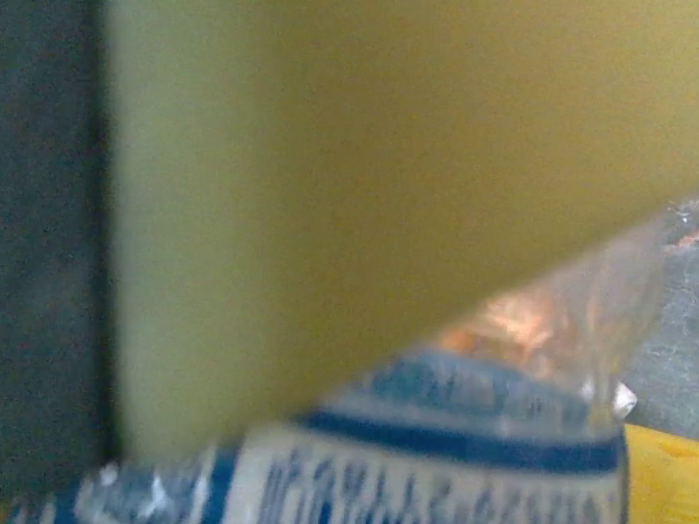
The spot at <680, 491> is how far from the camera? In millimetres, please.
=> 71
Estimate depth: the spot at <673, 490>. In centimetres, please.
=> 7.2
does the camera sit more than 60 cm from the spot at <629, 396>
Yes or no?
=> No.
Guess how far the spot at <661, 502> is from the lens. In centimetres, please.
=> 7.4
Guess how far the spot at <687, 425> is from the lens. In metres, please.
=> 0.331
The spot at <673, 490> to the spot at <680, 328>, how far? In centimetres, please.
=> 32.8
